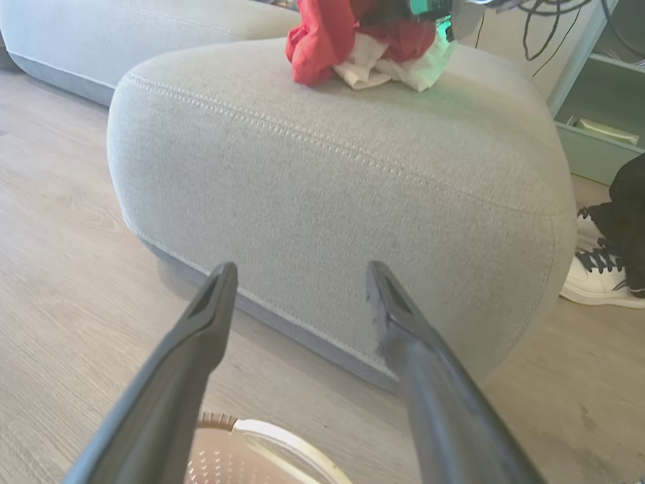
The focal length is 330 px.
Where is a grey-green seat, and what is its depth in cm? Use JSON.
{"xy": [353, 174], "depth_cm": 29.7}
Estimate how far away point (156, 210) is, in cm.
43.9
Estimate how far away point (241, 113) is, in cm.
33.7
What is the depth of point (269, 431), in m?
0.258
